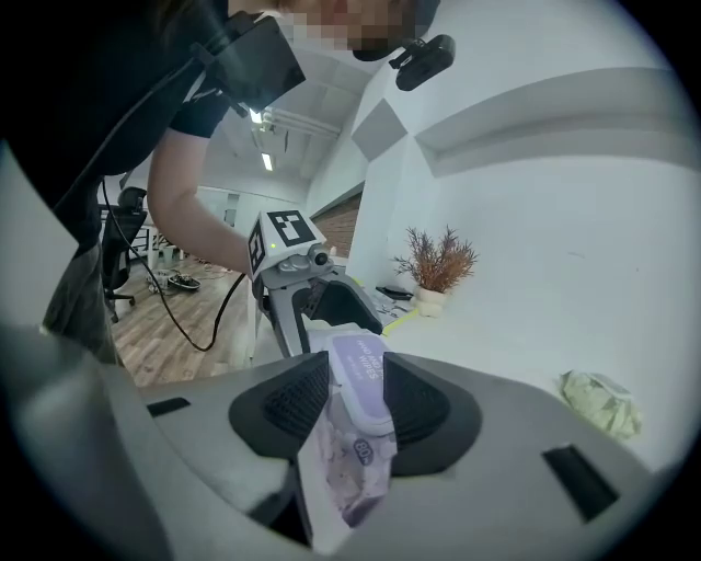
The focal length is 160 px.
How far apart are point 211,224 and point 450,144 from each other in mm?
940

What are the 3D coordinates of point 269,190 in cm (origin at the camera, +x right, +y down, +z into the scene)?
(-263.2, -274.3, 461.0)

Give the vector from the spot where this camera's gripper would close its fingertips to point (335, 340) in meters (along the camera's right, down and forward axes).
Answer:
(-0.009, 0.007, 0.043)

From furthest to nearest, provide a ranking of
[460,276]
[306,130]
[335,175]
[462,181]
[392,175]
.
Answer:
[306,130] → [335,175] → [392,175] → [462,181] → [460,276]

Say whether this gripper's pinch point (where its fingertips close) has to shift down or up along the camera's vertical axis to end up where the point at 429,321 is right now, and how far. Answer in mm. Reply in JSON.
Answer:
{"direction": "down", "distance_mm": 75}

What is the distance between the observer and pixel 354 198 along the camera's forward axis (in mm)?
1753

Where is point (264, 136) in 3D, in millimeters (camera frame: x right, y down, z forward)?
(-2071, -3284, 2930)

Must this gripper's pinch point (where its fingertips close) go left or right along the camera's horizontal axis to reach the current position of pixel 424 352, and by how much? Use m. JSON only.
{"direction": "right", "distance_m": 0.139}

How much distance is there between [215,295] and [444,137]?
276.3cm

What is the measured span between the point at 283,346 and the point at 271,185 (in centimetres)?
589.7

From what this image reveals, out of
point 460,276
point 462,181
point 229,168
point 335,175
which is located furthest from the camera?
point 229,168

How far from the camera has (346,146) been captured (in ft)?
6.283

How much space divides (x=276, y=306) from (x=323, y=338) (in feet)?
0.189

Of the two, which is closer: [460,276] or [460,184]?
[460,276]

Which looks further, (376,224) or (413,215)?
(376,224)

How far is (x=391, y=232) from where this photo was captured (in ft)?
2.234

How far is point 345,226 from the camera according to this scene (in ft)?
6.331

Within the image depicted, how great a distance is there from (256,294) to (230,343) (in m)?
1.355

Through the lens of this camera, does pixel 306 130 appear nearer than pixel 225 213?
Yes

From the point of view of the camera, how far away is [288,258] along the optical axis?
192mm

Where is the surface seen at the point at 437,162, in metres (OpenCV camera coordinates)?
(0.419, -0.564, 0.677)

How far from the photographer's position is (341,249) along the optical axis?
195.2cm

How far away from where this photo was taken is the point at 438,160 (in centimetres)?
67.3

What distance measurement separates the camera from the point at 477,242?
0.496 meters

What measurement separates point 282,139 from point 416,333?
4736mm

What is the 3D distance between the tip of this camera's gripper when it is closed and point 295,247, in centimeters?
13.2

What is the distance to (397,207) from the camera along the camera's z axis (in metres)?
0.664
